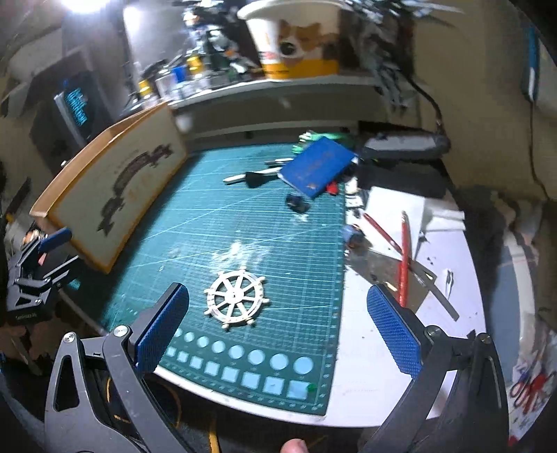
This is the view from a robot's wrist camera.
[INFO] estimated depth of the blue notebook at column 317, row 166: 0.32 m.
[INFO] how much farther the black-tipped brush at column 254, row 178 is than pixel column 382, row 255: 0.12 m.
[INFO] farther item, pixel column 271, row 178 vs pixel column 244, row 217: Pixel column 271, row 178.
[INFO] pixel column 298, row 41 observed depth: 0.23 m.
[INFO] front-most of pixel column 118, row 207, pixel column 460, row 201: Pixel column 460, row 201.
[INFO] true distance the blue notebook at column 317, row 166 to the black-tipped brush at column 254, row 178: 0.10 m.
[INFO] pixel column 295, row 178 camera depth: 0.32 m.
[INFO] dist pixel column 295, row 178 to pixel column 298, row 41: 0.22 m.
